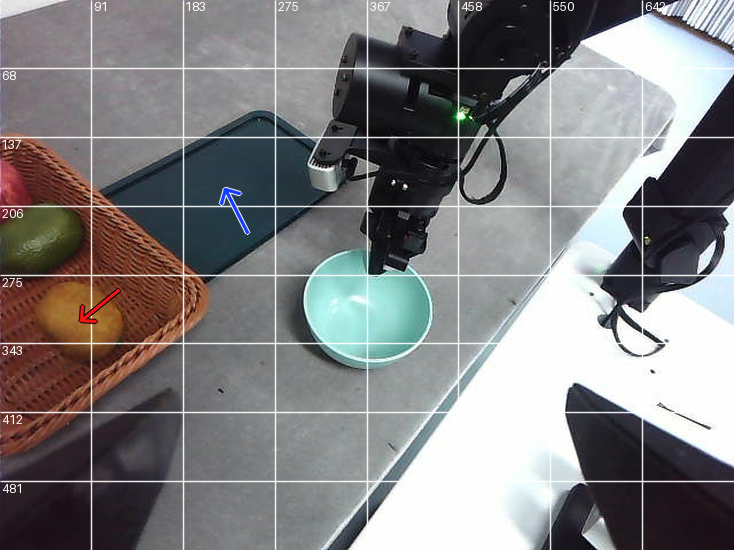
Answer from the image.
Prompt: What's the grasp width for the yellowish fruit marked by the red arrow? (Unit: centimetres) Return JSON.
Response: {"result_cm": 7.0}

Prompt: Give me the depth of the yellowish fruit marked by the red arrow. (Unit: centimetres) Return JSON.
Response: {"result_cm": 41.8}

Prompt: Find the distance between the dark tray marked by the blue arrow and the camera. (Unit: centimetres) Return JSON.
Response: {"result_cm": 60.1}

